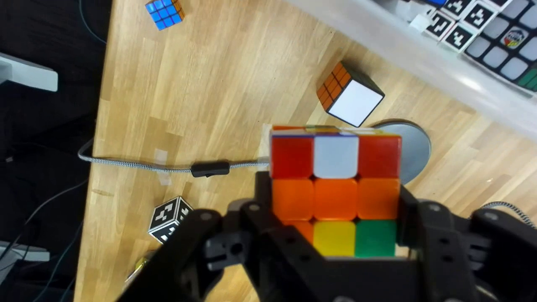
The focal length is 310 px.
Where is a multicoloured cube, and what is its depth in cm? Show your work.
Position in the image: (334, 164)
Edges: (272, 189), (399, 193)
Apparent size = √((399 - 272)² + (193 - 189)²) = 127 px
Physical size ≈ 5.8 cm
Distance from the camera = focal length × physical size / apparent size = 310 × 5.8 / 127 = 14.2 cm
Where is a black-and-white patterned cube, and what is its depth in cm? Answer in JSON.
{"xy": [170, 213], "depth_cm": 48.4}
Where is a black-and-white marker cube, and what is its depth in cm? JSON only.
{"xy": [480, 14], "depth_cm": 24.5}
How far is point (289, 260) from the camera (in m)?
0.086
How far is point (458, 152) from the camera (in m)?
0.528
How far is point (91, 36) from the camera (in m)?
1.044
